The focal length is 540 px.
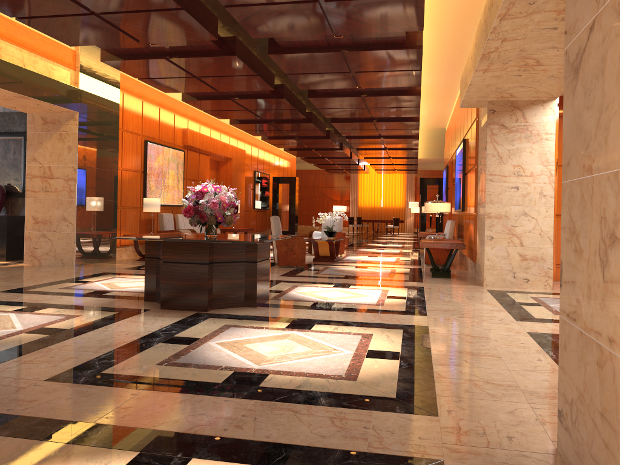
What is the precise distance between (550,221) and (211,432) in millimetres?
6559

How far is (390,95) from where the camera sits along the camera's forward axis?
1019cm

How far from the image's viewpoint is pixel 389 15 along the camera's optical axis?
19.9 feet

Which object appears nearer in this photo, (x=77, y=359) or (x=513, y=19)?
(x=77, y=359)

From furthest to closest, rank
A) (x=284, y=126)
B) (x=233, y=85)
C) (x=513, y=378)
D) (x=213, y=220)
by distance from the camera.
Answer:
(x=284, y=126)
(x=233, y=85)
(x=213, y=220)
(x=513, y=378)

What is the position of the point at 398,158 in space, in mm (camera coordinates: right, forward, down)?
(3541, 21562, -2118)

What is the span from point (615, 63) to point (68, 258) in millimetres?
9489

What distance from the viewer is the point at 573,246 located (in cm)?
223

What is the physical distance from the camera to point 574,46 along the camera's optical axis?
2.27 m

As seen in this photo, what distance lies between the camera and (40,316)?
16.6 ft

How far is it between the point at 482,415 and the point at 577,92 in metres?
1.67

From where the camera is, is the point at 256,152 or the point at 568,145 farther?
the point at 256,152

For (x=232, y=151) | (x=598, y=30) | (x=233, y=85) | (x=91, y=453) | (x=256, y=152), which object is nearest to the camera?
(x=598, y=30)

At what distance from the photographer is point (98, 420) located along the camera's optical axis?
262 centimetres

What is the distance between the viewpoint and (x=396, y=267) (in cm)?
1057

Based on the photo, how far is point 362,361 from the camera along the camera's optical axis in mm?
3755

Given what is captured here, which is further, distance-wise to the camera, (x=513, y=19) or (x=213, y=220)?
(x=213, y=220)

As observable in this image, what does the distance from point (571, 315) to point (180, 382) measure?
219 centimetres

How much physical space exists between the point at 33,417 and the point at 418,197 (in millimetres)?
30627

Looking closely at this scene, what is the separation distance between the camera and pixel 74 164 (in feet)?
31.3

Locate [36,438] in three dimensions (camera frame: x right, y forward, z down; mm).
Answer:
(-1224, 2397, 1017)

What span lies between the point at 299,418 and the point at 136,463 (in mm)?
828

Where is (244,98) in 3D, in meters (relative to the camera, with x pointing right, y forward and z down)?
(-1.32, 10.75, -2.26)
